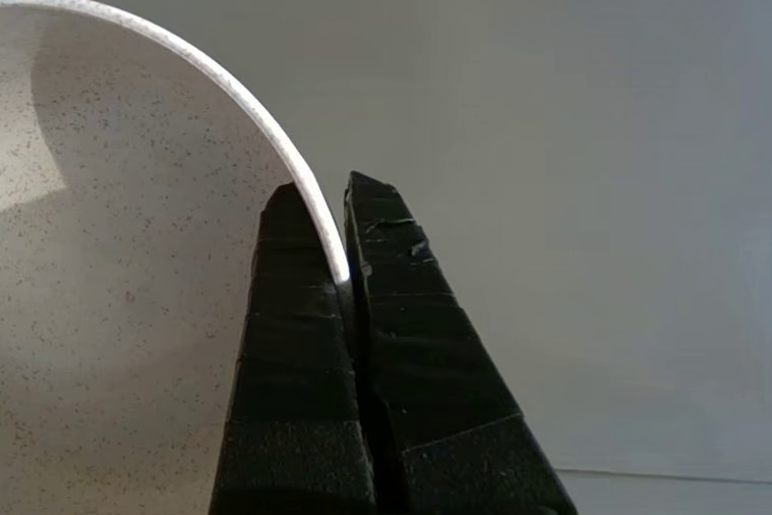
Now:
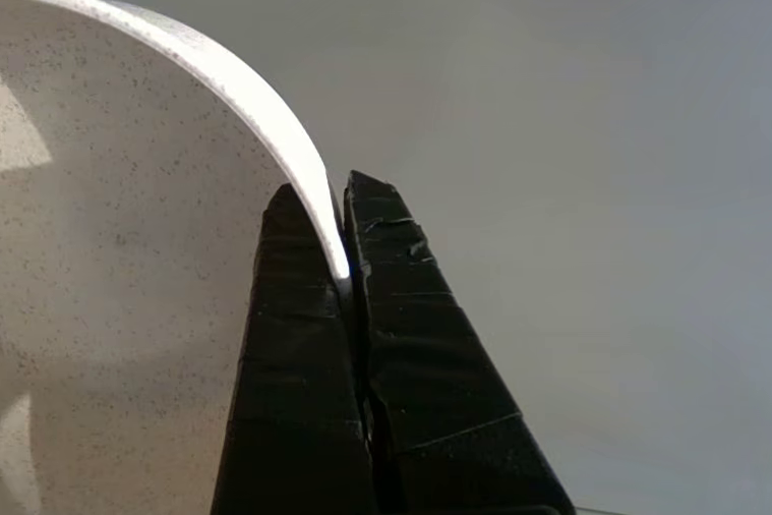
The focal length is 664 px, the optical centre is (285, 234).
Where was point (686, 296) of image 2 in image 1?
[648, 241]
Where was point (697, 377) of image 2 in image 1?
[676, 323]
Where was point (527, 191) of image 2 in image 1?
[468, 155]
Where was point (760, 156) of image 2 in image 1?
[695, 84]
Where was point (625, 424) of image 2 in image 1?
[613, 381]
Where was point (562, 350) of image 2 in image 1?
[535, 313]
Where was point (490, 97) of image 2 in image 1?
[412, 64]
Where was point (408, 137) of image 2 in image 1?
[341, 117]
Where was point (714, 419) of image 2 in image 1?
[703, 365]
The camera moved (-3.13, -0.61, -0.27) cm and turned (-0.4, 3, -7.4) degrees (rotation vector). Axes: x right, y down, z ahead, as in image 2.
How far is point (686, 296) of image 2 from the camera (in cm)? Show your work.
Same point in image 1: (648, 241)
Lens distortion: small
With the camera's turn undone = (648, 241) rotated by (0.4, -3, 7.4) degrees = (601, 279)
Shift in x = 601 - 686 = -85 px
Pixels from centre = 601 - 285 = 316 px
Depth = (focal length * move right - pixels from centre * move ahead) / shift = (664 * (-3.13) - 316 * (-0.27)) / (-85) = (-2078.32 - (-85.32)) / (-85) = -1993 / (-85) = 23.4 cm
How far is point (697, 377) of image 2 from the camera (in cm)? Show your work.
Same point in image 1: (676, 323)
Lens distortion: small
With the camera's turn undone = (676, 323) rotated by (0.4, -3, 7.4) degrees = (616, 362)
Shift in x = 616 - 697 = -81 px
Pixels from centre = 616 - 285 = 331 px
Depth = (focal length * move right - pixels from centre * move ahead) / shift = (664 * (-3.13) - 331 * (-0.27)) / (-81) = (-2078.32 - (-89.37)) / (-81) = -1988.95 / (-81) = 24.6 cm
